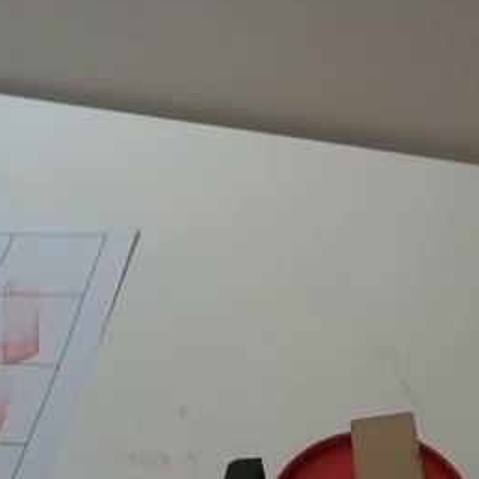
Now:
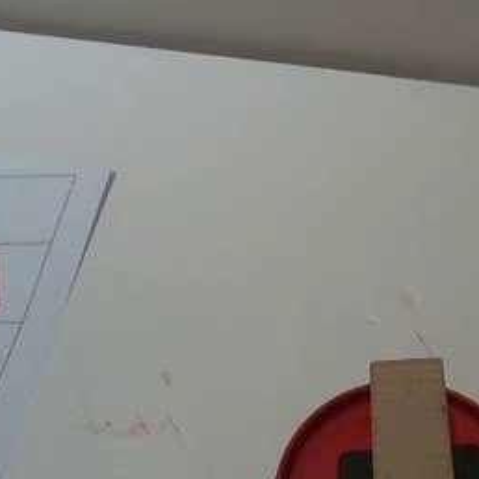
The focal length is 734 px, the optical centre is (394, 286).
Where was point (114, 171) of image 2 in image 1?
[138, 231]
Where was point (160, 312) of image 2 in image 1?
[179, 357]
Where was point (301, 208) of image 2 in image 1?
[302, 268]
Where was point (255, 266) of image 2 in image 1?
[261, 318]
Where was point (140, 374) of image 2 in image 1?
[161, 410]
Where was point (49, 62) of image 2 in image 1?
[81, 131]
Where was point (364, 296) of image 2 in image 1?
[355, 346]
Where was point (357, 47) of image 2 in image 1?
[352, 122]
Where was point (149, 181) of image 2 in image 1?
[169, 241]
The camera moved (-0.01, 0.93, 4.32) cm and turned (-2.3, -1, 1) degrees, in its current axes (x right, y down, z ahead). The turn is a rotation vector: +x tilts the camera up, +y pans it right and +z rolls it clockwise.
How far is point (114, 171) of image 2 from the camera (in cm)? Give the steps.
Same point in image 1: (138, 231)
Lens distortion: small
With the camera's turn undone = (138, 231) rotated by (2.3, 1, -1) degrees = (150, 206)
Disparity in x = 150 - 114 = 36 px
Pixels from centre = 150 - 394 = -244 px
Depth = (focal length * move right - pixels from centre * move ahead) / disparity = (734 * (-0.01) - (-244) * 4.32) / 36 = (-7.34 - (-1054.08)) / 36 = 1046.74 / 36 = 29.1 cm
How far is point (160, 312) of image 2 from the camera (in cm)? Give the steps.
Same point in image 1: (179, 357)
Lens distortion: small
With the camera's turn undone = (179, 357) rotated by (2.3, 1, -1) degrees = (194, 331)
Disparity in x = 194 - 160 = 34 px
Pixels from centre = 194 - 394 = -200 px
Depth = (focal length * move right - pixels from centre * move ahead) / disparity = (734 * (-0.01) - (-200) * 4.32) / 34 = (-7.34 - (-864)) / 34 = 856.66 / 34 = 25.2 cm
